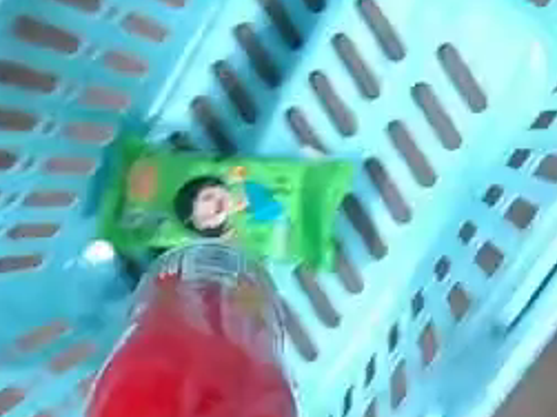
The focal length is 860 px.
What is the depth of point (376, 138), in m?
0.433
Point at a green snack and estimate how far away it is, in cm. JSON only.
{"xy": [167, 196], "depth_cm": 42.9}
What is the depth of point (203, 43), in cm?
44.7
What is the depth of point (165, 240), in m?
0.430
